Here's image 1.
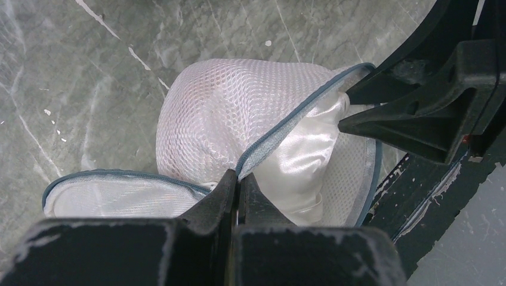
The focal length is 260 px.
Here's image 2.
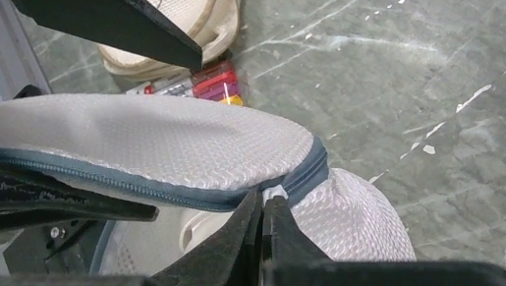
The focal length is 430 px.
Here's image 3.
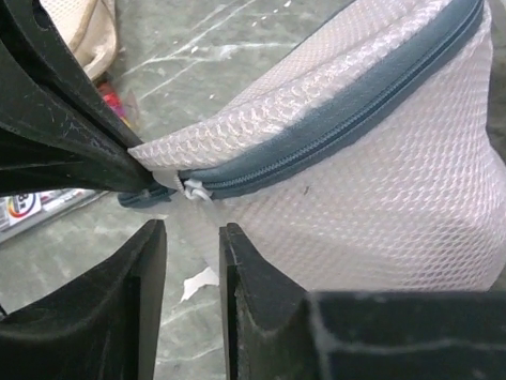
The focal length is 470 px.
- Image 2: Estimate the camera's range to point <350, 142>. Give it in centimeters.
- 32.8 centimeters
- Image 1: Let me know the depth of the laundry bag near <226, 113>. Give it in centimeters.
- 16.1 centimeters
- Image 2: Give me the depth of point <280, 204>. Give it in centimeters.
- 12.7 centimeters
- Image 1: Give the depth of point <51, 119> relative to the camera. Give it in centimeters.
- 25.1 centimeters
